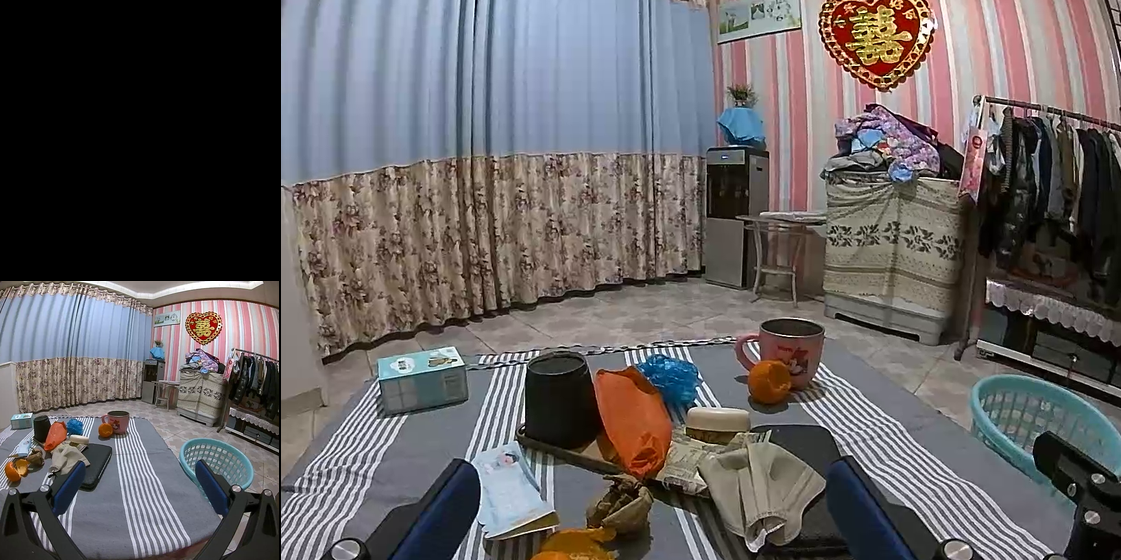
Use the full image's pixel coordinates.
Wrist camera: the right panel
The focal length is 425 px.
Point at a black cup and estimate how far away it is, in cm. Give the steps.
Position in the image: (560, 398)
Edge pixels: (524, 400), (596, 400)
Size in the image = 596 - 524 = 72 px
Physical size: about 6.5 cm
Depth = focal length * physical size / size in the image = 425 * 6.5 / 72 = 38.4 cm
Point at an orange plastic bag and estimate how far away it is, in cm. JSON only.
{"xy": [634, 423], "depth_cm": 36.9}
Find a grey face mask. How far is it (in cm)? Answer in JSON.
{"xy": [759, 486], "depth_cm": 26.0}
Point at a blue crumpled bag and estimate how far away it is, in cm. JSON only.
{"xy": [670, 376], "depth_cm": 42.9}
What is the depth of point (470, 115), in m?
1.97
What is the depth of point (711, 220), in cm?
306.9
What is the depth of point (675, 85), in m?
2.75
